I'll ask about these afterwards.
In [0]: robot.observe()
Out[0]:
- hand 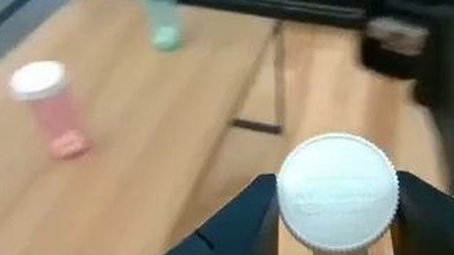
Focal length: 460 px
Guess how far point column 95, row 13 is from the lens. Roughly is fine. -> 43 cm.
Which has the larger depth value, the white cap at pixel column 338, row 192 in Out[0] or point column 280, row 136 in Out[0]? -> Point column 280, row 136 in Out[0].
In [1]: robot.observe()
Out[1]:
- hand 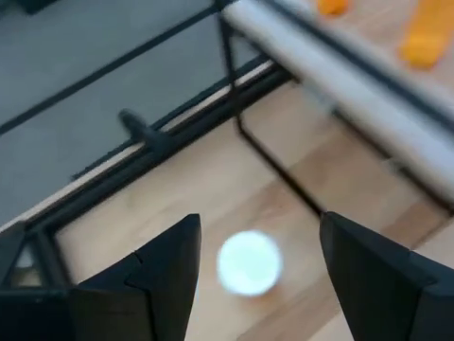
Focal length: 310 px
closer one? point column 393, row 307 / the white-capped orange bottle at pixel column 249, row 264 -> Point column 393, row 307.
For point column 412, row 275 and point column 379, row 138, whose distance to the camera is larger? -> Point column 379, row 138.
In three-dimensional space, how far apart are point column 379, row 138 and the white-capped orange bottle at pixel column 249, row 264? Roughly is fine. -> 12 cm.
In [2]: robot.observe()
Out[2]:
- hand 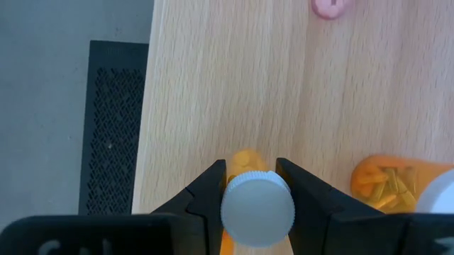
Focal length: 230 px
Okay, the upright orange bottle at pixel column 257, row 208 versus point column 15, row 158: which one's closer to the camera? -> The upright orange bottle at pixel column 257, row 208.
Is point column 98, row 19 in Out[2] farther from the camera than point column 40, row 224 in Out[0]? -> Yes.
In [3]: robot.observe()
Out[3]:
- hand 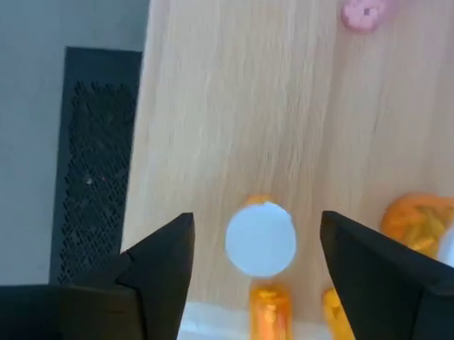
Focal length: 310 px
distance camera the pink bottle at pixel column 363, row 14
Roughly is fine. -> 16 cm.
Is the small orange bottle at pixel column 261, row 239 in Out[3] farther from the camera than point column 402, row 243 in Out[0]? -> Yes.
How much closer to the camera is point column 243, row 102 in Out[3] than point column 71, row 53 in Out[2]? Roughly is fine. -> 102 cm.
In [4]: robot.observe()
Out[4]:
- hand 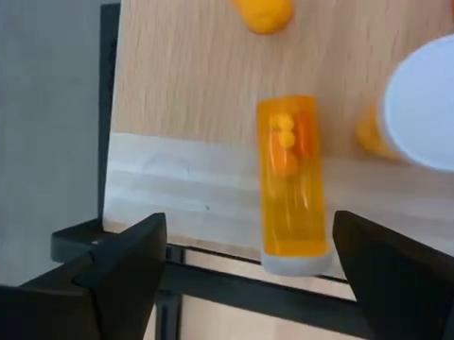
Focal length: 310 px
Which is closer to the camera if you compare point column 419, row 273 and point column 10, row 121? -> Point column 419, row 273.
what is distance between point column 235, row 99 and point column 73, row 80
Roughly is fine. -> 141 cm.
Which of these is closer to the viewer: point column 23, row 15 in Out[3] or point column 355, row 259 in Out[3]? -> Point column 355, row 259 in Out[3].
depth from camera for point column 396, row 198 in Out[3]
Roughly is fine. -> 16 cm.
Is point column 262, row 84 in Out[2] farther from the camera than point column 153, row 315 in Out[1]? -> Yes.
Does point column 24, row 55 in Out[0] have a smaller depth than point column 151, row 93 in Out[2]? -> No.
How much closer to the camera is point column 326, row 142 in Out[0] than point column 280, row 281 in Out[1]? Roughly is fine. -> 17 cm.
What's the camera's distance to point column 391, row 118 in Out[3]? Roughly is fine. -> 16 cm.
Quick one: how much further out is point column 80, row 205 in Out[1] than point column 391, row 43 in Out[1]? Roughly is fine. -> 13 cm.
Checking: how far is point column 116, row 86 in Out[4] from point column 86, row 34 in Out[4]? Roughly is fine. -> 137 cm.
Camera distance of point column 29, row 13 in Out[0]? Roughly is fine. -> 229 cm.
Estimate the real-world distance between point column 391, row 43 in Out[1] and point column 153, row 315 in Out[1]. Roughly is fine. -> 21 cm.
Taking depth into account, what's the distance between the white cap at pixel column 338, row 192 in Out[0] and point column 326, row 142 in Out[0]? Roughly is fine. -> 1 cm.
